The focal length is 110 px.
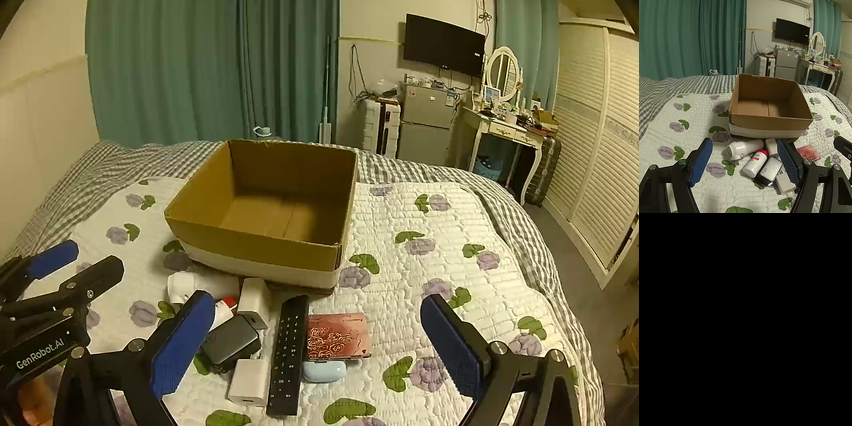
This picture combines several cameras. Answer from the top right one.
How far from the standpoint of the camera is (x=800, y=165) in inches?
2.71

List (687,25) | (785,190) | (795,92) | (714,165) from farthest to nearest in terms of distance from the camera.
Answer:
1. (687,25)
2. (795,92)
3. (714,165)
4. (785,190)

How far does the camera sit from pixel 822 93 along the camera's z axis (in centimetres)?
55.0

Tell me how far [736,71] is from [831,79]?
205.0cm

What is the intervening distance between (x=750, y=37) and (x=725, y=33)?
505 millimetres

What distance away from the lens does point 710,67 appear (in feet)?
7.215

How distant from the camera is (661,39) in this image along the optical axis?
0.804m

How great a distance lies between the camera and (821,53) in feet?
5.866

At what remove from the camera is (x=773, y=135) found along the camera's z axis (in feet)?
0.936

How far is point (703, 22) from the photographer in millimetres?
1638

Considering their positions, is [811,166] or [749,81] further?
[749,81]

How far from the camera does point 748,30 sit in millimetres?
1782

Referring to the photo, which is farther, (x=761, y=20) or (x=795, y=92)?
(x=761, y=20)

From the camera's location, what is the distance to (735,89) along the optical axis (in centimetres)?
31.9

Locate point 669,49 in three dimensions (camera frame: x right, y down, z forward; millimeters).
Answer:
(-919, -708, 988)

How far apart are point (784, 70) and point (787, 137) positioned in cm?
178.6

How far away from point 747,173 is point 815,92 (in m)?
0.521

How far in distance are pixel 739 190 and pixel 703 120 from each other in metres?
0.244

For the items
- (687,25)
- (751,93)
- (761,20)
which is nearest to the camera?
(751,93)

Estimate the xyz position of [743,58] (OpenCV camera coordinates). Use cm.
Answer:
(-3.5, -96.5, 209.9)

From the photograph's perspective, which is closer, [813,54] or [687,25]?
[687,25]

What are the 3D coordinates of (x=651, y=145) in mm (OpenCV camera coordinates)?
(-235, 95, 191)

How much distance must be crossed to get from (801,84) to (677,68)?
227.5cm
